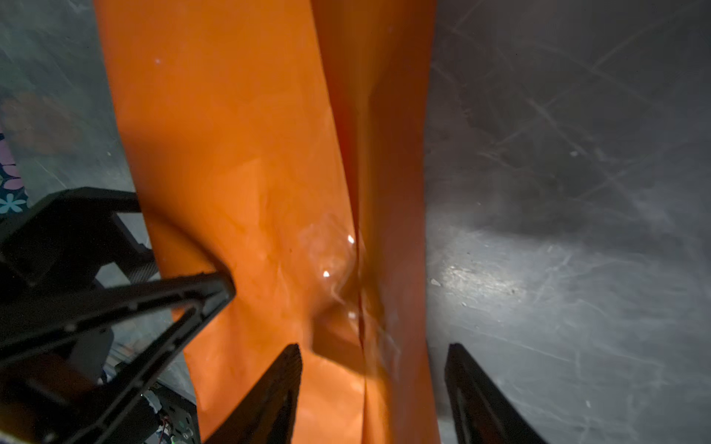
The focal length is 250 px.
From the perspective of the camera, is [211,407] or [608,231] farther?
[211,407]

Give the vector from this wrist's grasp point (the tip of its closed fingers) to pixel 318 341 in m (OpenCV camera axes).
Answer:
(-0.023, 0.002, 0.014)

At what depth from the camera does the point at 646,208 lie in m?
0.107

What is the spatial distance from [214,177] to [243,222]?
21 mm

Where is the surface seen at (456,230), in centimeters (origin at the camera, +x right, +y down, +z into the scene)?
(4.7, 0.9, 14.2)

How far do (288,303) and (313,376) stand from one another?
3.3cm

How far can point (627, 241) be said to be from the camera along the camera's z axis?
0.112 m

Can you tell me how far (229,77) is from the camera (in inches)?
3.43

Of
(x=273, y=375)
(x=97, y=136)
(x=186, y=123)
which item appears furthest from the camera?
(x=97, y=136)

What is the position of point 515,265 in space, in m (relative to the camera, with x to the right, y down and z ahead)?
(0.077, 0.026, 0.134)

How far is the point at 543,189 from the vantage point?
0.393ft

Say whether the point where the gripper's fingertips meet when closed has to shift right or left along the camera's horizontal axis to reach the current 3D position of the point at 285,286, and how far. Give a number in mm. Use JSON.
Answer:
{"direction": "left", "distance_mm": 37}

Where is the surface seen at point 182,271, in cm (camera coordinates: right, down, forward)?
(-9.7, 2.7, 12.5)

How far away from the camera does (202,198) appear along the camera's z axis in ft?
0.358

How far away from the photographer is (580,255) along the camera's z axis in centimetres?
12.1

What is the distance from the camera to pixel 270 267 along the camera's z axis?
110 mm

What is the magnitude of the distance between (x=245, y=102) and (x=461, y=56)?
99mm

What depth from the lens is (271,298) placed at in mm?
114

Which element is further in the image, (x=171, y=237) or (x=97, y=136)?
(x=97, y=136)

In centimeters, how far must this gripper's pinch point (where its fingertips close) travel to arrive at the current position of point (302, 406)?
5.5

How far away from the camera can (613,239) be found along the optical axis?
11.4 centimetres

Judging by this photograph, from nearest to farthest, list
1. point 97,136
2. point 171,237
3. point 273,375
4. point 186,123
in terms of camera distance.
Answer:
point 273,375, point 186,123, point 171,237, point 97,136

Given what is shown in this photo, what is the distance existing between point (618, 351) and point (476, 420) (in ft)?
0.373

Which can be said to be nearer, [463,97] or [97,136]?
[463,97]

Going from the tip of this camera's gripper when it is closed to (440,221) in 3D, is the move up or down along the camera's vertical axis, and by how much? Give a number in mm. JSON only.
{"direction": "up", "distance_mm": 46}

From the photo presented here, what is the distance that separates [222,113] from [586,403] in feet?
0.737
